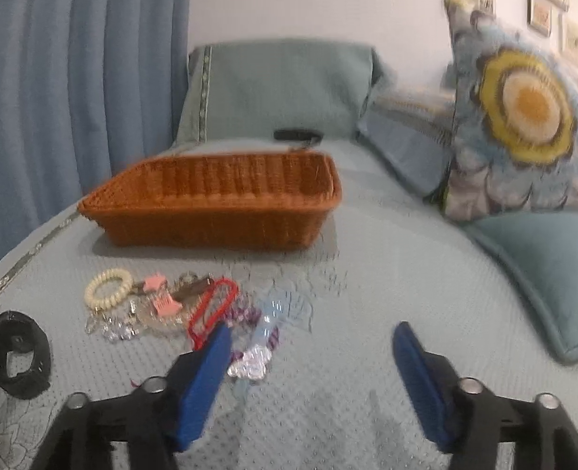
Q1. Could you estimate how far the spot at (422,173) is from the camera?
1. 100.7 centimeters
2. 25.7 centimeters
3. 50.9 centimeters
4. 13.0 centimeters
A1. 3

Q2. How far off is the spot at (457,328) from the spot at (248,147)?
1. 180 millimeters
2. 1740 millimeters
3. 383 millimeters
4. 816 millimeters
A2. 4

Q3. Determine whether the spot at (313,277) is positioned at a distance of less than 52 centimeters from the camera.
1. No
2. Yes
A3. 2

